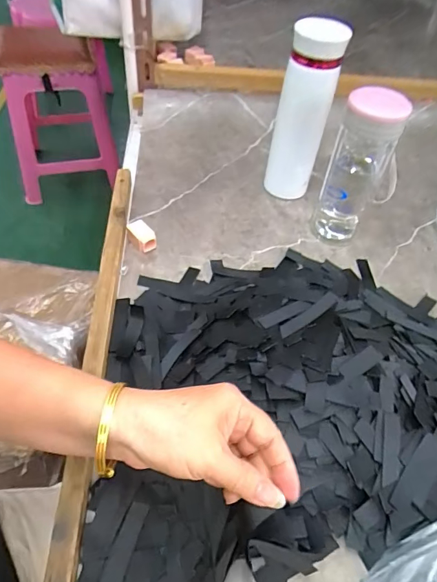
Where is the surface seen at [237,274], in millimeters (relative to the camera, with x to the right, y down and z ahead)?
(23, -20, 509)

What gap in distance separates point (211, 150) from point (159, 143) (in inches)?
3.37

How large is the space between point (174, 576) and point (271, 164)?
49.7 centimetres

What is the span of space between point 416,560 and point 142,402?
0.729 ft

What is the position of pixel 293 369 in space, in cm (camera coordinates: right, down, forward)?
(6.2, 6.5, 34.5)

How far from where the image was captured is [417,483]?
0.327 m

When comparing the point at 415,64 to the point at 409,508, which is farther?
the point at 415,64

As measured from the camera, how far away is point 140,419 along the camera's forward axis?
9.99 inches

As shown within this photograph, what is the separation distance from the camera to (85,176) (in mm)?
1552

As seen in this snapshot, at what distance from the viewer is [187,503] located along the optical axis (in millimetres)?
333

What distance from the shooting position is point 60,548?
30.3 centimetres

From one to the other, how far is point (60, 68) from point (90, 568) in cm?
141.4

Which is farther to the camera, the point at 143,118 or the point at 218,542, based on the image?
the point at 143,118

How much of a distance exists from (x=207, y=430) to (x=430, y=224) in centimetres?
50.1

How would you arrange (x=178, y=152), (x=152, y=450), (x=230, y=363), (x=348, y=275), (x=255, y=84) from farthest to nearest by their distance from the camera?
(x=255, y=84) → (x=178, y=152) → (x=348, y=275) → (x=230, y=363) → (x=152, y=450)

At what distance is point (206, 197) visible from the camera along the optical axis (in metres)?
0.612

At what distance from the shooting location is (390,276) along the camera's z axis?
1.738 feet

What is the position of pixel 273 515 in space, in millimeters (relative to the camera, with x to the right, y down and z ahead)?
(43, 178, 329)

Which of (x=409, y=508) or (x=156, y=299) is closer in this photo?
(x=409, y=508)

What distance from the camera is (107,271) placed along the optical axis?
469 mm

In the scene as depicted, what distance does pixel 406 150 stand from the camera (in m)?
0.717

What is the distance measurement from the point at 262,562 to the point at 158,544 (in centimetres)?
8.2

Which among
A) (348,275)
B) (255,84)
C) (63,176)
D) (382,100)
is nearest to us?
(382,100)
